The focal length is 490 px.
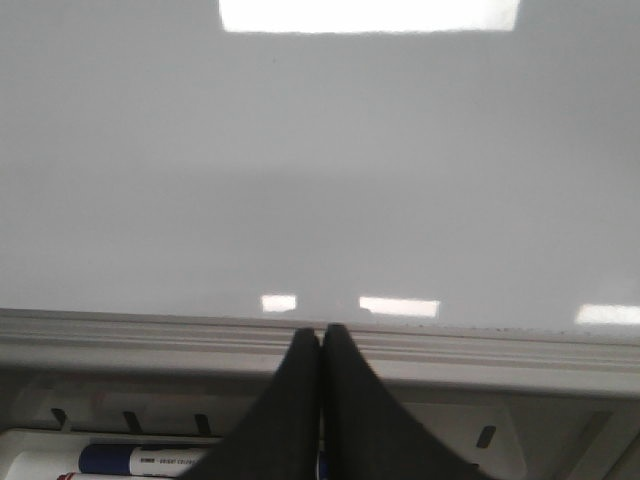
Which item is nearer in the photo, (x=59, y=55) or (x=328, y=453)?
(x=328, y=453)

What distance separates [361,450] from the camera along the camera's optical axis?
0.067m

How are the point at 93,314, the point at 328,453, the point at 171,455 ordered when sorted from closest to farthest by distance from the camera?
the point at 328,453 → the point at 93,314 → the point at 171,455

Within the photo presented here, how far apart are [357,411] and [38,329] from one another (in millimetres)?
137

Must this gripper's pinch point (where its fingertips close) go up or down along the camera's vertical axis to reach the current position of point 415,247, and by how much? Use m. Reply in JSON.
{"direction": "up", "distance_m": 0.025}

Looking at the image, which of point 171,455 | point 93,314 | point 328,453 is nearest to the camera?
point 328,453

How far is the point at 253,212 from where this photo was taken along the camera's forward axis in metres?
0.183

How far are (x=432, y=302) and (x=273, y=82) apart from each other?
0.099 metres

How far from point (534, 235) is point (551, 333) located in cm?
3.6

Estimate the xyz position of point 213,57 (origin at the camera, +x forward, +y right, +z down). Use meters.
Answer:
(0.181, -0.041, -0.063)

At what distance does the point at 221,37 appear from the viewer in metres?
0.182

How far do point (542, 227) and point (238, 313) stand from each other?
11.6 cm

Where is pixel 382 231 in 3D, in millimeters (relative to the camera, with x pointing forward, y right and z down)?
(182, 22, 1)

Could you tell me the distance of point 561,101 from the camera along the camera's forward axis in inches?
7.31

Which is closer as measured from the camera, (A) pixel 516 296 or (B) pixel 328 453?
(B) pixel 328 453

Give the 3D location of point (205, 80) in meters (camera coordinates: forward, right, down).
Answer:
(0.181, -0.044, -0.055)

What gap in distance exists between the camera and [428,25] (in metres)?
0.184

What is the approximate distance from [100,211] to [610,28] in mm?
202

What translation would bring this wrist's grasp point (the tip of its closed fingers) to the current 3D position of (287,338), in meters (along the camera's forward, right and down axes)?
(0.052, -0.013, 0.006)

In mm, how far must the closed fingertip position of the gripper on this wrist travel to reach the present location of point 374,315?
60

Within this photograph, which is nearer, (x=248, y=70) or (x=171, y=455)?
(x=248, y=70)

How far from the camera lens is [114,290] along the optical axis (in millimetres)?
176

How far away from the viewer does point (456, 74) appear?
0.184 m

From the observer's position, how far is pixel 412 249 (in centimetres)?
18.1

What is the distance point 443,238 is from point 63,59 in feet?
0.506

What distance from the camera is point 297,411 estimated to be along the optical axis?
0.255 ft

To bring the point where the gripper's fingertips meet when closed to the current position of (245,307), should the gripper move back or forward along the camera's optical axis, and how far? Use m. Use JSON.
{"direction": "forward", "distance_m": 0.057}
